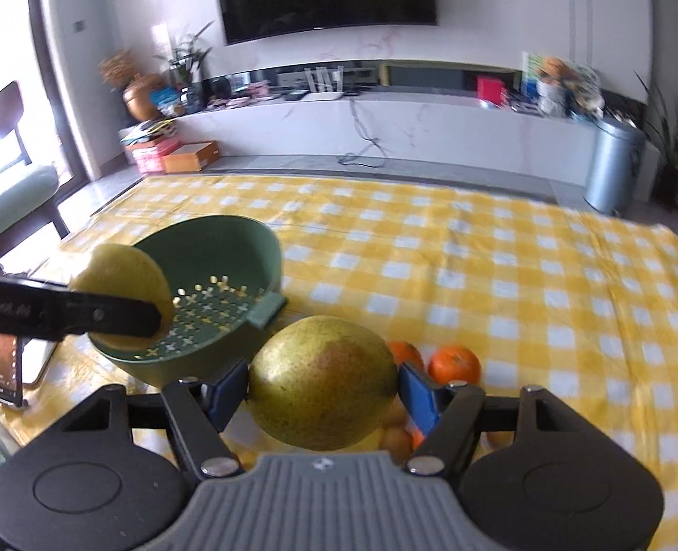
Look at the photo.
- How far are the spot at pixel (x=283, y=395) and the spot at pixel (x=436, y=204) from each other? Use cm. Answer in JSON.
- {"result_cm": 44.1}
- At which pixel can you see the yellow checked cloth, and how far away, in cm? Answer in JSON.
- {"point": [517, 271], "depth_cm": 37.2}
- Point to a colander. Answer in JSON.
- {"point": [217, 276]}
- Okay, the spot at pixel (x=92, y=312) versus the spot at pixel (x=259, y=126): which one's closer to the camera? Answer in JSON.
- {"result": "spot at pixel (x=92, y=312)"}
